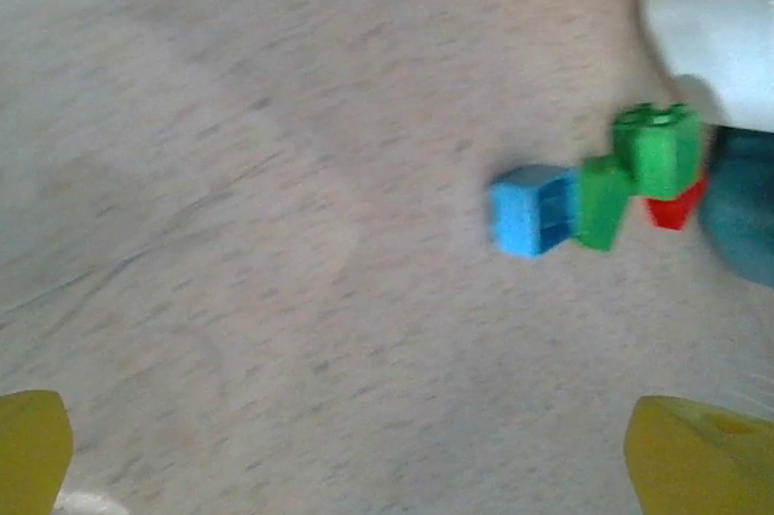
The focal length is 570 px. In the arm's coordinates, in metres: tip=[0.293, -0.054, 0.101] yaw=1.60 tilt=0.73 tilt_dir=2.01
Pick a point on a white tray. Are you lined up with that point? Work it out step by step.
White tray: at (731, 42)
Spot straight below the gripper: (150, 286)
Offset right in the image ≈ 0.251 m
Offset up in the image ≈ 0.078 m
Image right, in the arm's axes = (cos(yaw), sin(yaw)) = (cos(1.60), sin(1.60)) = (-0.029, 1.000)
Image up, in the arm's axes = (-sin(yaw), cos(yaw)) = (-1.000, -0.029)
Move = offset right × image right + offset up × image up = 0.251 × (-0.029, 1.000) + 0.078 × (-1.000, -0.029) = (-0.085, 0.249) m
Goal = tip + move = (0.293, -0.054) + (-0.085, 0.249) = (0.208, 0.195) m
Distance to move = √((-0.085)² + 0.249²) = 0.263 m
Lined up (within 0.02 m)? 0.263 ≥ 0.02, so no
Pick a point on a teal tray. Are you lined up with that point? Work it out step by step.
Teal tray: at (754, 225)
Spot straight below the gripper: (150, 286)
Offset right in the image ≈ 0.359 m
Offset up in the image ≈ -0.025 m (measured parallel to the ground, though from here the point appears above the landing spot)
Image right, in the arm's axes = (cos(yaw), sin(yaw)) = (cos(1.60), sin(1.60)) = (-0.029, 1.000)
Image up, in the arm's axes = (-sin(yaw), cos(yaw)) = (-1.000, -0.029)
Move = offset right × image right + offset up × image up = 0.359 × (-0.029, 1.000) + (-0.025) × (-1.000, -0.029) = (0.015, 0.360) m
Goal = tip + move = (0.293, -0.054) + (0.015, 0.360) = (0.308, 0.306) m
Distance to move = √(0.015² + 0.360²) = 0.360 m
Lined up (within 0.02 m)? 0.360 ≥ 0.02, so no
